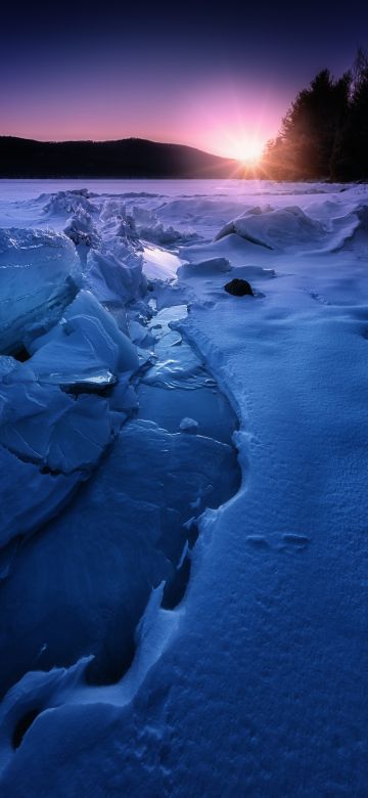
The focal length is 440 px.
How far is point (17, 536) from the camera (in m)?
2.121
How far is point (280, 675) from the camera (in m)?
1.735
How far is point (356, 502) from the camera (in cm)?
209.5
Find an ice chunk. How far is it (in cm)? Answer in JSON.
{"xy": [82, 347], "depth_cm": 275.4}
